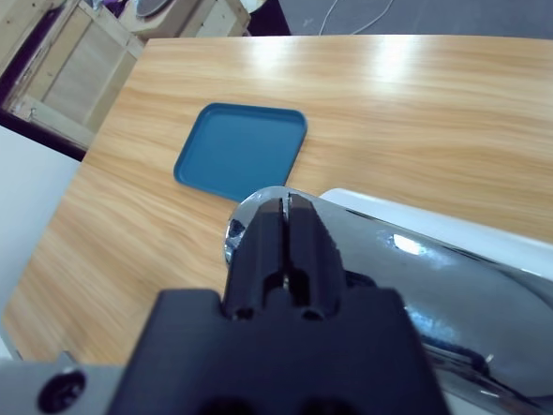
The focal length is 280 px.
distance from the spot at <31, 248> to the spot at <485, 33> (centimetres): 173.5
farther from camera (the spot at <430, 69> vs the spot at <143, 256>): spot at <143, 256>
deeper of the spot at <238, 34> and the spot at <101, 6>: spot at <238, 34>
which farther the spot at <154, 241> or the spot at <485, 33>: spot at <485, 33>
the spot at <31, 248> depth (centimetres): 68.3
